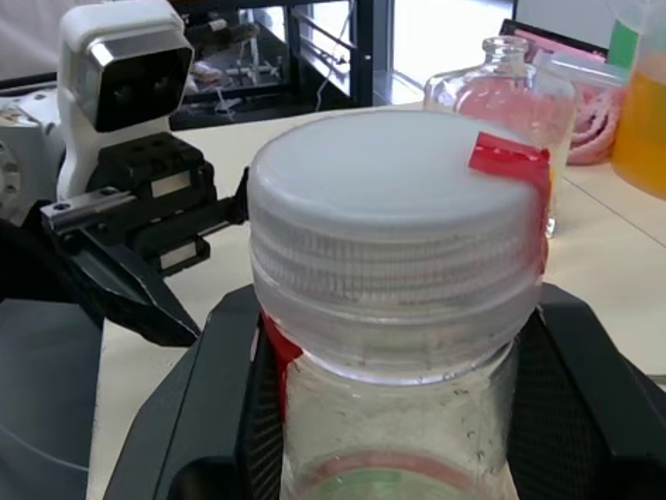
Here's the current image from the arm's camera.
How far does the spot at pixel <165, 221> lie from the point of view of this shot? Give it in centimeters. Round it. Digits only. 24
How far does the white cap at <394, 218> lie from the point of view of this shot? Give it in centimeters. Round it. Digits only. 6
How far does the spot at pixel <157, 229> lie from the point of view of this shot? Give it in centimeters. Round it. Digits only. 23
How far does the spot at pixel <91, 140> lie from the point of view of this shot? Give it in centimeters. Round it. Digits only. 23
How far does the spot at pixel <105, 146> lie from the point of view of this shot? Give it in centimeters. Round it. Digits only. 23
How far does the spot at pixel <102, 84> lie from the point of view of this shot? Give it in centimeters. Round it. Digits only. 20
